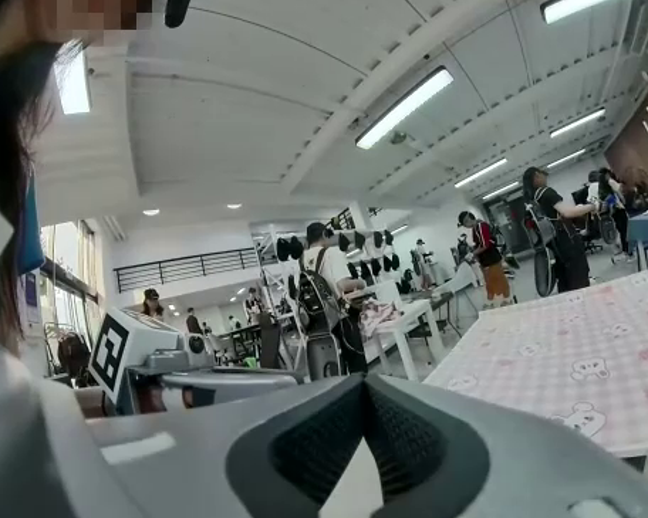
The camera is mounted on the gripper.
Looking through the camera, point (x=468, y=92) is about 186 centimeters away.
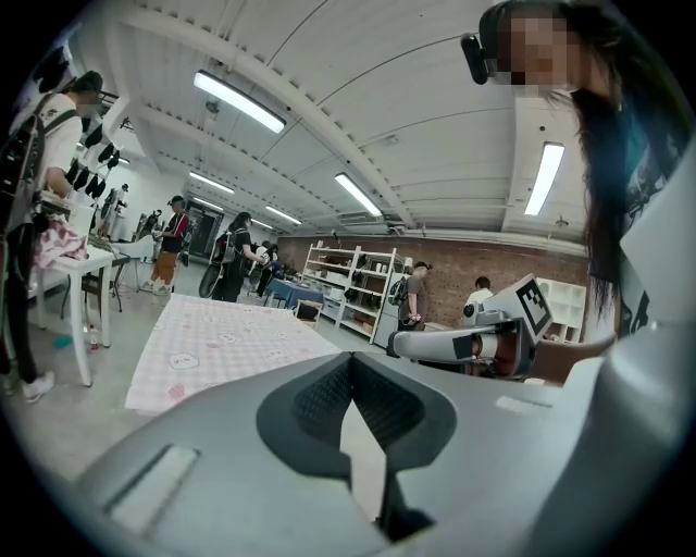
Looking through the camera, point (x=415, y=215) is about 332 centimeters away.
